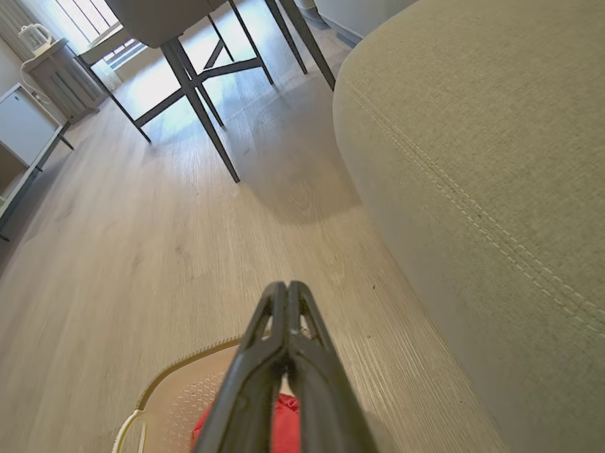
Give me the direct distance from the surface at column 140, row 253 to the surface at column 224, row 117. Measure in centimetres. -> Roughly 68.2 cm
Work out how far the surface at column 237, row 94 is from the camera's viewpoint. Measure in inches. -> Roughly 62.0 in
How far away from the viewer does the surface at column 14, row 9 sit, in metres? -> Roughly 2.426 m
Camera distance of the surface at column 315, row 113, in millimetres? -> Roughly 1131 mm
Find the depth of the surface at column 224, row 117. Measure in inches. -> Roughly 57.8 in
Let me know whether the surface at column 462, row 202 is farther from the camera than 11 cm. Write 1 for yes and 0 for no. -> 1
